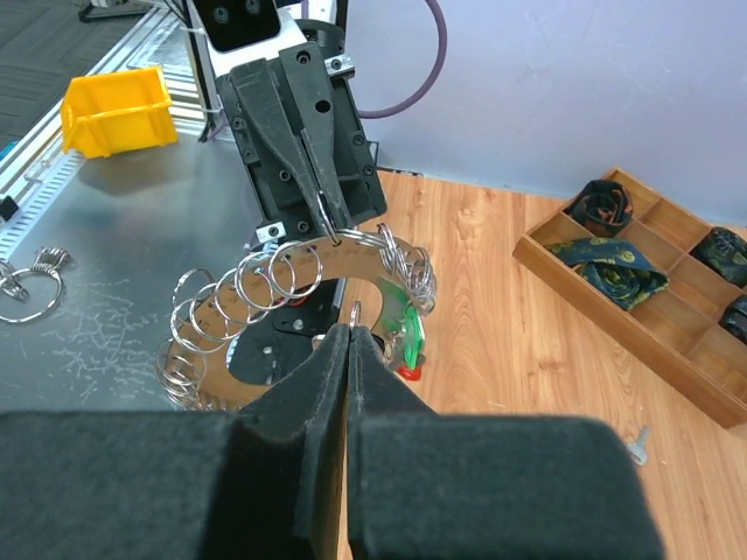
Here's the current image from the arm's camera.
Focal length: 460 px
Dragging the yellow bin located at (114,113) to the left in the image: toward the centre or away from the centre?
(a) away from the centre
(b) toward the centre
Answer:
(a) away from the centre
Pushing the wooden tray located at (672,331) rightward: does that bring it nearer the image centre?
(a) yes
(b) no
Answer:
(b) no
